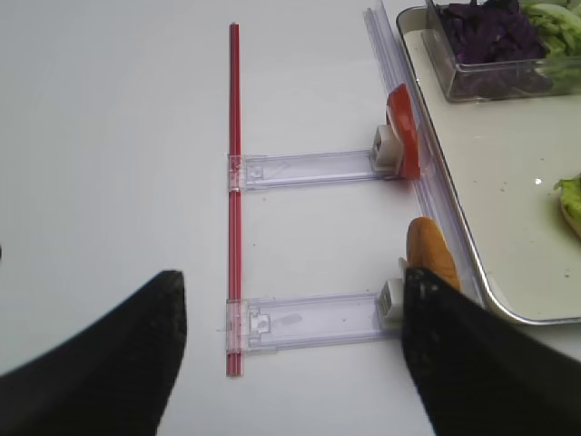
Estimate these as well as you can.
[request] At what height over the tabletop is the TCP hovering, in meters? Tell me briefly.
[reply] The drop is 0.213 m.
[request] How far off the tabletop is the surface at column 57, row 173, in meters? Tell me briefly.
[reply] It's 0.000 m up.
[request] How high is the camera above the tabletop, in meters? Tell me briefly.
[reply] The camera is at 0.329 m.
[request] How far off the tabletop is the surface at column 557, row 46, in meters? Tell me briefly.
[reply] Its height is 0.025 m.
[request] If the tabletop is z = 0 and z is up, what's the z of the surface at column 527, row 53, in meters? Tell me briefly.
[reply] It's 0.028 m up.
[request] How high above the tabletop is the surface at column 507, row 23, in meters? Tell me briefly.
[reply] It's 0.039 m up.
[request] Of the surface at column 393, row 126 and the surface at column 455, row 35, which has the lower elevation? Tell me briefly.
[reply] It's the surface at column 455, row 35.
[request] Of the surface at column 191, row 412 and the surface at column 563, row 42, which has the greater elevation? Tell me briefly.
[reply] It's the surface at column 563, row 42.
